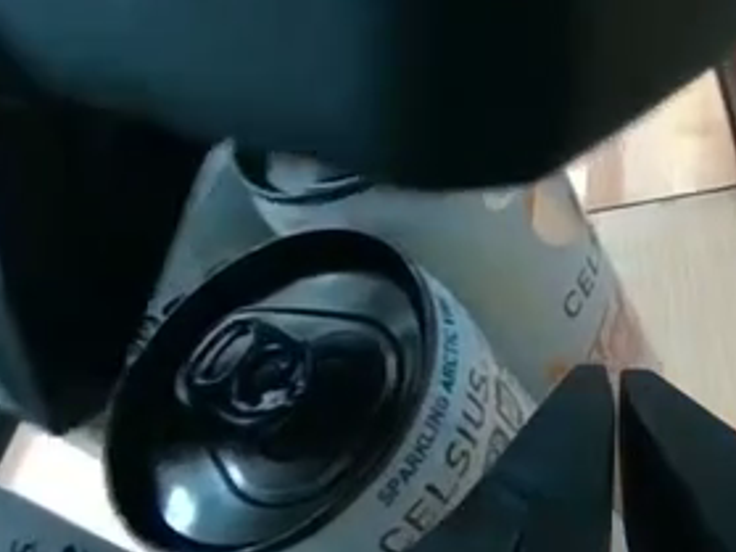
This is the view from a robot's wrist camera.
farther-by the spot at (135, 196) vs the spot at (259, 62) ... 80 mm.
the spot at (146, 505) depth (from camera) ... 128 mm.
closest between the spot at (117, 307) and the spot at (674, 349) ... The spot at (117, 307).
